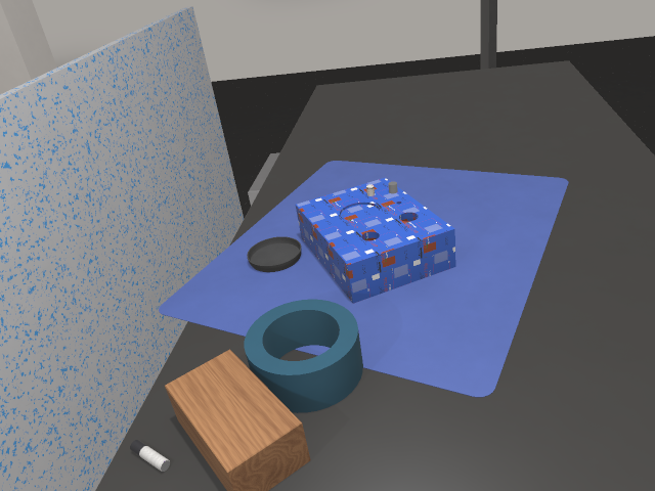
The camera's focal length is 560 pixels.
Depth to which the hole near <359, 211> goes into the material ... 3 mm
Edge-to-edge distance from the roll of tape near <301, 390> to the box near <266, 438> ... 5 mm
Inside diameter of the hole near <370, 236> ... 22 mm
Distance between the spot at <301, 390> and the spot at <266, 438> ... 72 mm
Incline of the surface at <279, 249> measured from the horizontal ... 0°
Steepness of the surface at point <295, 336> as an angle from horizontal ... 90°
